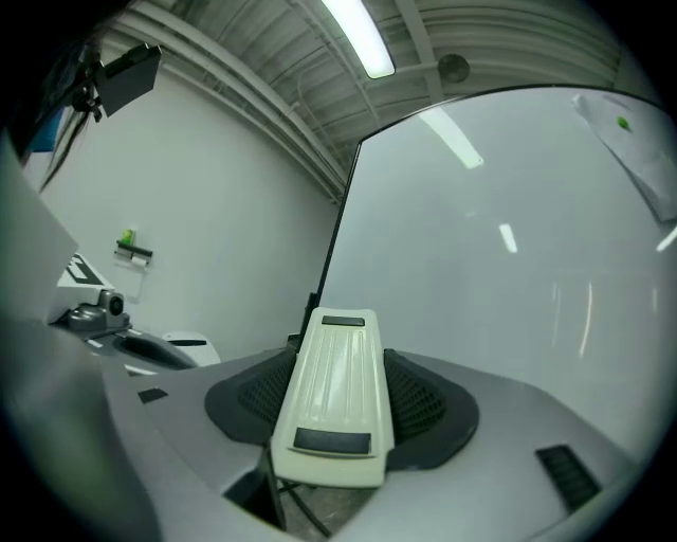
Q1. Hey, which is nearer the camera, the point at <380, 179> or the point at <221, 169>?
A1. point at <380, 179>

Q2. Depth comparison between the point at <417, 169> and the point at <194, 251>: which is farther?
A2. point at <194, 251>

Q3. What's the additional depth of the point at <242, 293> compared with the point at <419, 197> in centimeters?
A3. 129.5

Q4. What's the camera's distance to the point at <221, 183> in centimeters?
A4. 120.7

